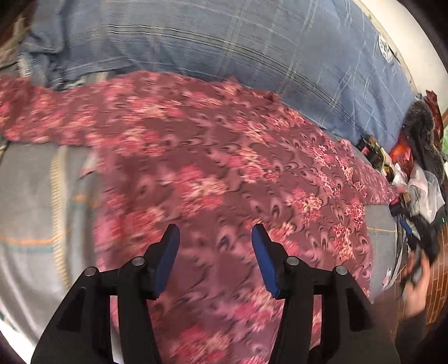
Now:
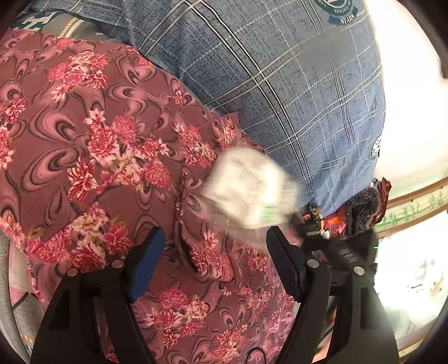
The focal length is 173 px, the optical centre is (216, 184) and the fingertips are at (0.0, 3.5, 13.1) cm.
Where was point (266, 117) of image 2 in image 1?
[257, 67]
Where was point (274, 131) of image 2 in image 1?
[271, 75]
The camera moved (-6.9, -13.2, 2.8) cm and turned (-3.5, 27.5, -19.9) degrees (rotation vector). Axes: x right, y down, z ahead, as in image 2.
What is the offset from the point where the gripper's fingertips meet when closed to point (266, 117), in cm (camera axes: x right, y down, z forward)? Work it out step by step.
In image 1: (257, 67)
Lens distortion: too large to triangulate
Depth by eye ≈ 28.7 cm
Right of the camera ≈ 9.1 cm
Down from the camera ≈ -12.2 cm
From the fingertips = (right, down, depth) - fingertips = (9.1, -12.2, 28.7) - (0.0, 3.5, 13.1) = (9.1, -15.7, 15.6) cm
Is that point where the fingertips would close? no
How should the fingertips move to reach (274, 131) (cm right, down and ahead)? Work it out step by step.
In image 1: (271, 75)
Lens distortion: too large to triangulate
Depth by eye ≈ 31.5 cm
Right of the camera ≈ 11.3 cm
Down from the camera ≈ -10.4 cm
From the fingertips = (right, down, depth) - fingertips = (11.3, -10.4, 31.5) - (0.0, 3.5, 13.1) = (11.3, -13.9, 18.4) cm
Is that point where the fingertips would close? no
